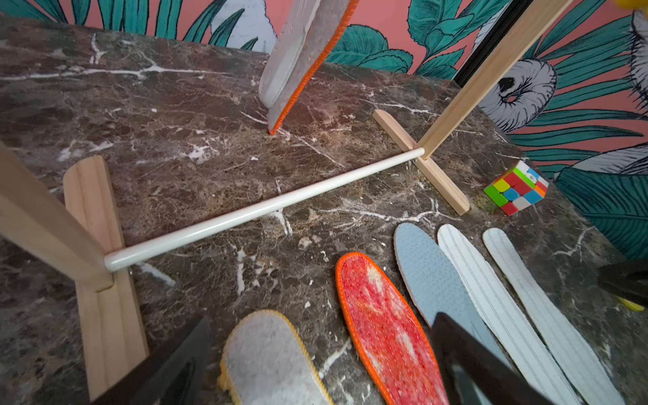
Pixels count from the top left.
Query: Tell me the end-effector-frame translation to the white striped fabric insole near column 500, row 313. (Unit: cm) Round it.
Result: 22 right; 15 down; 12 forward
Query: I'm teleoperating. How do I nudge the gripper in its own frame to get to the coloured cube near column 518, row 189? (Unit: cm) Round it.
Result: 33 right; 7 down; 27 forward
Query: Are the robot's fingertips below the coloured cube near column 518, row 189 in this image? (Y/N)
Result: Y.
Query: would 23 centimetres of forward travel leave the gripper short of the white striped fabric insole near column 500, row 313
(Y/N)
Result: N.
